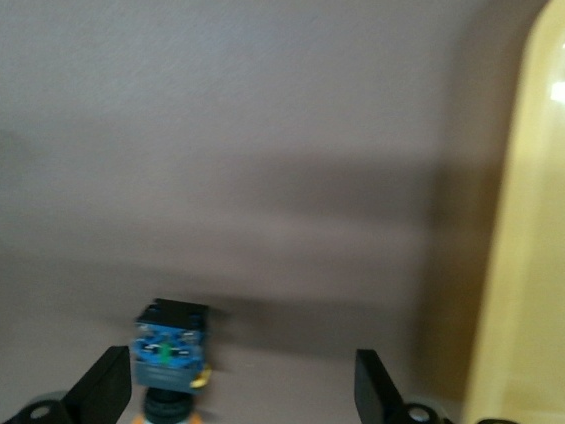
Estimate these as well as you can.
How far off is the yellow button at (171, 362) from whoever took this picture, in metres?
0.197

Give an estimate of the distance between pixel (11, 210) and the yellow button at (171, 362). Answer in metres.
0.122

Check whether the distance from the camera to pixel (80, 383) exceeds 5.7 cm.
Yep.

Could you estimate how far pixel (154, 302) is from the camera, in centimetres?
21.6

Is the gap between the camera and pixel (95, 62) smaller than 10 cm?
Nope.

